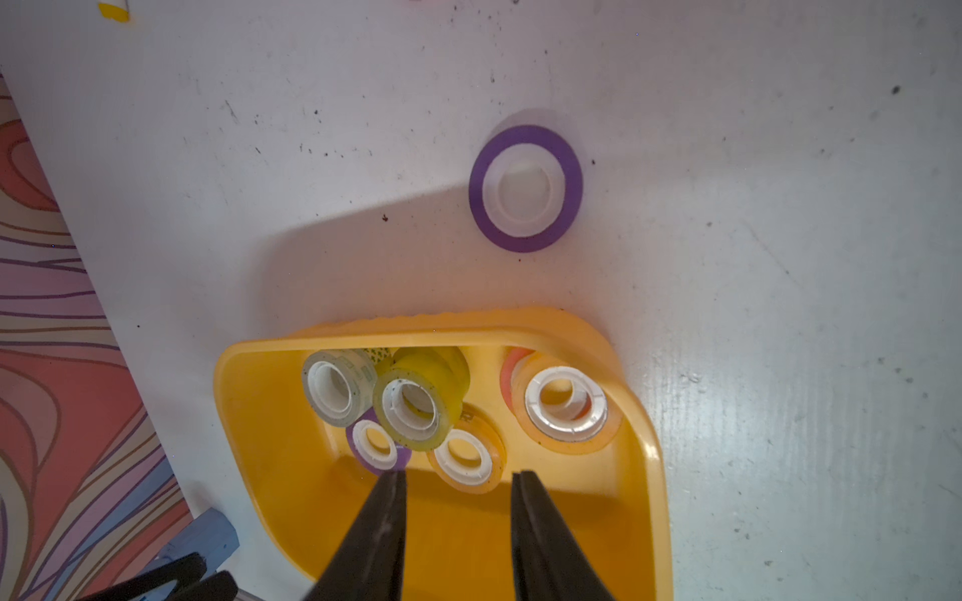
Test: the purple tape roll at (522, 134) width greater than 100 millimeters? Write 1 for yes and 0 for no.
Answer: 0
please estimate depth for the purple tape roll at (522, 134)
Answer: approx. 155 millimeters
